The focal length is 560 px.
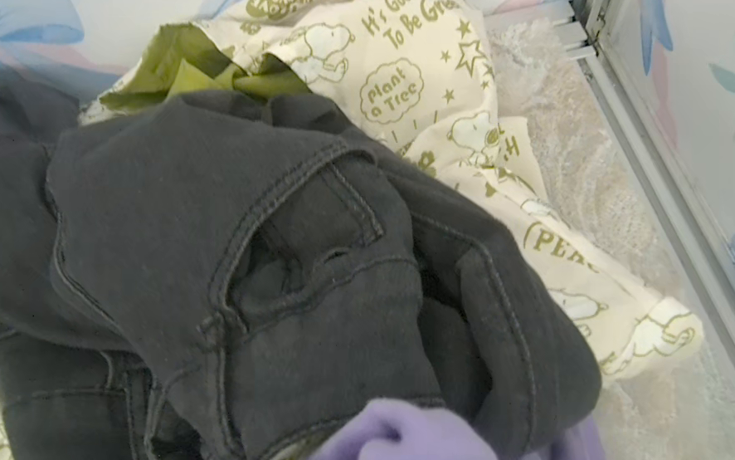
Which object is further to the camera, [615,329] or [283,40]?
[283,40]

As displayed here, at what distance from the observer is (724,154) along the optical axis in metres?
0.403

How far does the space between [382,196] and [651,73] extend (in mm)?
381

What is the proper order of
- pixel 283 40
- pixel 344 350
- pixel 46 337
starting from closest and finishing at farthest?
pixel 344 350
pixel 46 337
pixel 283 40

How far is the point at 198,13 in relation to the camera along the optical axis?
0.454 meters

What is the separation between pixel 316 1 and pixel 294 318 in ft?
1.001

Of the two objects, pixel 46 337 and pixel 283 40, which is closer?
pixel 46 337

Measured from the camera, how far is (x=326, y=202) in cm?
21.0

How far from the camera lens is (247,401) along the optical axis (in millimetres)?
198

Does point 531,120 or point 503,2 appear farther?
point 503,2

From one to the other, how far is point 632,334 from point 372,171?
131 millimetres

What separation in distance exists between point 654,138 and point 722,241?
9.9 cm

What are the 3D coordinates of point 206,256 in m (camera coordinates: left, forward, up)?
(0.059, 0.214, -0.009)

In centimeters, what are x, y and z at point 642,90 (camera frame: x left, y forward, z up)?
(-25.4, 49.0, 12.1)

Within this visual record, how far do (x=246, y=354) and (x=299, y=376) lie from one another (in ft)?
0.071

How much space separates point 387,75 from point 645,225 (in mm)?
211

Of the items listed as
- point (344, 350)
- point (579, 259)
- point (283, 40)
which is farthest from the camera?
point (283, 40)

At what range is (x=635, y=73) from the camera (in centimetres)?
49.5

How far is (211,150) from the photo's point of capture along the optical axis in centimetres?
23.0

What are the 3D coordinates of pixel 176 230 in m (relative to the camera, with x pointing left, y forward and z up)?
(0.073, 0.223, 0.000)

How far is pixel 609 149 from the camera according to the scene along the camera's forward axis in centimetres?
41.8

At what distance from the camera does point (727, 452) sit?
32.2 centimetres

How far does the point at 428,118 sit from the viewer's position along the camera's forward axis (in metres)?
0.367
